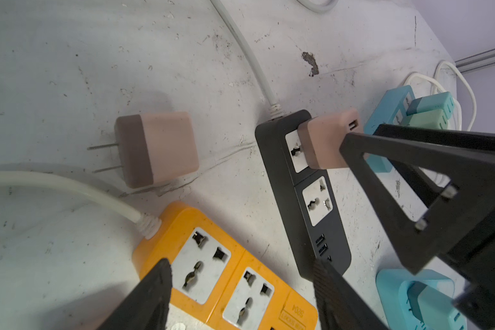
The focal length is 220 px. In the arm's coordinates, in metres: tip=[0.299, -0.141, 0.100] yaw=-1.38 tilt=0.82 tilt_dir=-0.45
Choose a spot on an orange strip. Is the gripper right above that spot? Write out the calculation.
Orange strip: pixel (210, 275)
Spot straight below the gripper: (198, 245)
Gap right in the picture: about 0.009 m
Gap up in the picture: about -0.019 m
Picture right, in the arm's axes = (cos(yaw), sin(yaw)) = (cos(-1.38), sin(-1.38)) = (0.190, -0.982)
Picture up, in the arm's axes = (-sin(yaw), cos(yaw)) = (0.982, 0.190)
Move = gap right * picture right + gap up * picture up = 0.009 * (0.190, -0.982) + (-0.019) * (0.982, 0.190) = (-0.017, -0.012) m
Target = tip + move = (0.299, -0.141) + (-0.017, -0.012) = (0.282, -0.153) m
Length of the move = sqrt((-0.017)^2 + (-0.012)^2) = 0.021 m
Lined up (within 0.02 m)? 0.021 >= 0.02, so no
